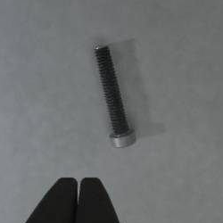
Euclidean the bolt at column 114, row 100–the spot at pixel column 20, row 144: 8 cm
camera depth of the bolt at column 114, row 100: 27 cm
the spot at pixel column 81, row 133 observed depth: 29 cm
Distance (the spot at pixel column 14, row 136, the spot at pixel column 28, row 26): 8 cm
the spot at pixel column 20, row 144 z distance from camera: 29 cm
the spot at pixel column 28, row 26 depth (from camera): 27 cm
